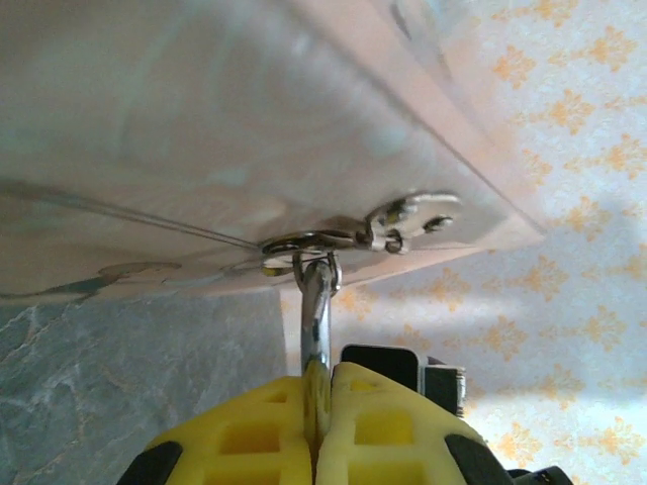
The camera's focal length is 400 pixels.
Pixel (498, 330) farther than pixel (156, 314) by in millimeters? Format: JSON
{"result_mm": 295}
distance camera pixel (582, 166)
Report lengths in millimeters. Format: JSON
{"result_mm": 513}
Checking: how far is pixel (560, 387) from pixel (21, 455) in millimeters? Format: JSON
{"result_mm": 572}
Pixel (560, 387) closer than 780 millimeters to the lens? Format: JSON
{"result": true}
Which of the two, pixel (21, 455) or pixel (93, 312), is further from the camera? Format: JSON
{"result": "pixel (93, 312)"}
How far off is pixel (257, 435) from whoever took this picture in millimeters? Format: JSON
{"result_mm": 72}
